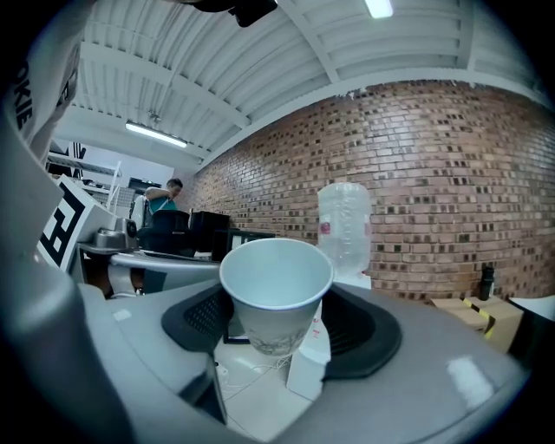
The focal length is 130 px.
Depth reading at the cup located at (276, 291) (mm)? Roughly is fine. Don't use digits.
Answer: One hundred millimetres.
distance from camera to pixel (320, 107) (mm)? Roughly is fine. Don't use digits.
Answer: One thousand thirty-four millimetres.
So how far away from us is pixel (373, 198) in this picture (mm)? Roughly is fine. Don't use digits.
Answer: Seven hundred thirty-nine millimetres.
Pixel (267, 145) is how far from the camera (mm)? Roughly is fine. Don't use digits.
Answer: One thousand three hundred ninety-eight millimetres.
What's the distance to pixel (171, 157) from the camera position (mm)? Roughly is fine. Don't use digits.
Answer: Two thousand three hundred thirty-six millimetres.
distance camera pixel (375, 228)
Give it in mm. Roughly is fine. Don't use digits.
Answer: Seven hundred sixteen millimetres.
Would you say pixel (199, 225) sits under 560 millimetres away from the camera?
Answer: No.
